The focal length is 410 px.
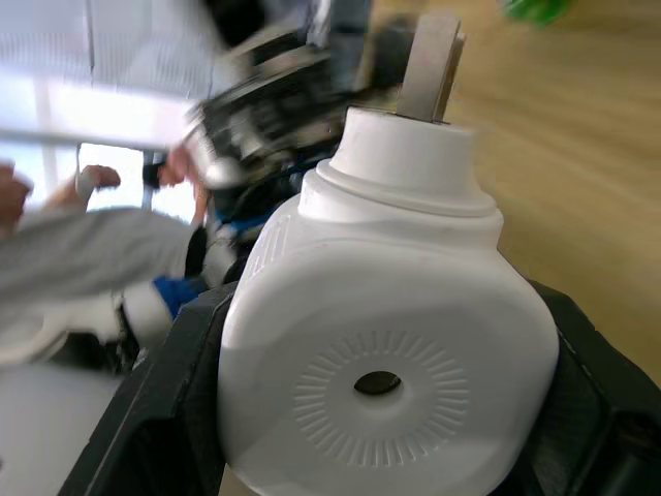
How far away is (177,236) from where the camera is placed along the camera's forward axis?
859 mm

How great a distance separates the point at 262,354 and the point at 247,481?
0.090 feet

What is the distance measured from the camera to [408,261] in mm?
61

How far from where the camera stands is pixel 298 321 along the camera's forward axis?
63mm

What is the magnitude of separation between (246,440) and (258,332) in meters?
0.023

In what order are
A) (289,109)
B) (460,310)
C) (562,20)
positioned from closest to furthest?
(460,310) → (289,109) → (562,20)

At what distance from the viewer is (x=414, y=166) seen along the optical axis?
0.208 feet

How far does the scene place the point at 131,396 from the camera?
0.060m

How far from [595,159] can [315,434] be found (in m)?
0.276

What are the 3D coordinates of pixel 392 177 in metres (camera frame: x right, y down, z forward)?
(0.010, -0.012, 0.064)

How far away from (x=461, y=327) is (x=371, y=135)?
34mm

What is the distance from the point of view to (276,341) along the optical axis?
6.4 cm

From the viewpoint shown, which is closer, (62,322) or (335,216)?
(335,216)

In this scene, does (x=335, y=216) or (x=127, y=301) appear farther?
(x=127, y=301)

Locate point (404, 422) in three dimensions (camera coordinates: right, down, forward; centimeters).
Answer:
(1.3, 3.1, 7.3)

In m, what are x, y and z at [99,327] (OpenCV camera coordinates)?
(-0.183, 0.060, 0.315)

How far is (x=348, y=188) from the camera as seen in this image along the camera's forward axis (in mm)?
66

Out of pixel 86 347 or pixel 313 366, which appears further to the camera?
pixel 86 347

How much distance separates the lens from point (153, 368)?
6.3 centimetres

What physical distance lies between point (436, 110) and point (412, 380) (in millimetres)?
47

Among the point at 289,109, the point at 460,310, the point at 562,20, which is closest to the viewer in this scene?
the point at 460,310

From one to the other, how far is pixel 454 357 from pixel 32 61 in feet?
4.761

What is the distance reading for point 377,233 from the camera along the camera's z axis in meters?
0.064
